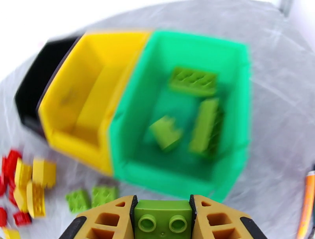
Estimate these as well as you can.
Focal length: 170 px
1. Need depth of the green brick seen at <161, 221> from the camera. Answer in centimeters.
approximately 7.1 cm
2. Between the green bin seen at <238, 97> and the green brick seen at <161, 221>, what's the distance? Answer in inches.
approximately 5.0 in
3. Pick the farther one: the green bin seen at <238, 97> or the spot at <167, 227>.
the green bin seen at <238, 97>
